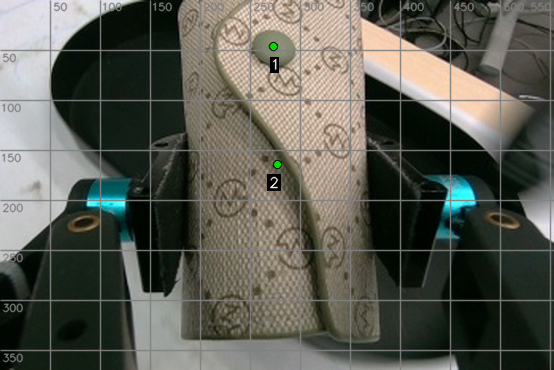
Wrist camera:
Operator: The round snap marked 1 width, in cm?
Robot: 1.1 cm
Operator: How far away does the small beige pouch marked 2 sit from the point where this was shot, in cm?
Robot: 8.8 cm
